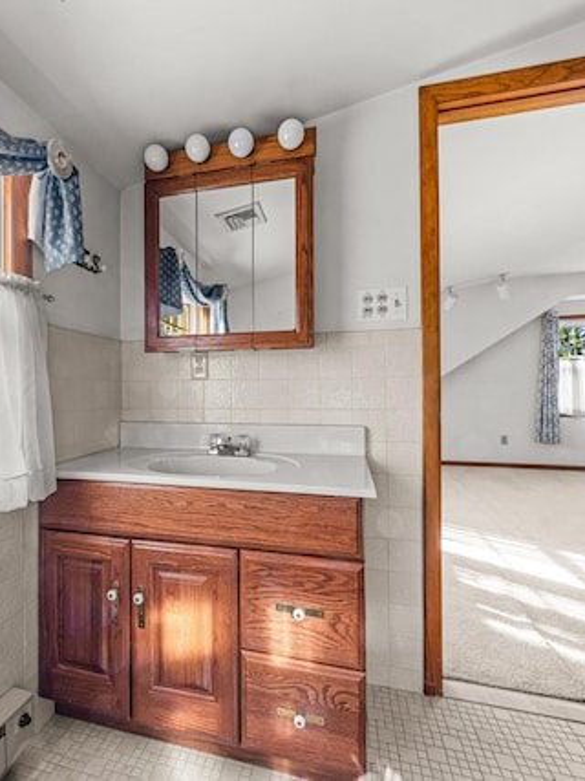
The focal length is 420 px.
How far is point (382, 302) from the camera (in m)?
1.647
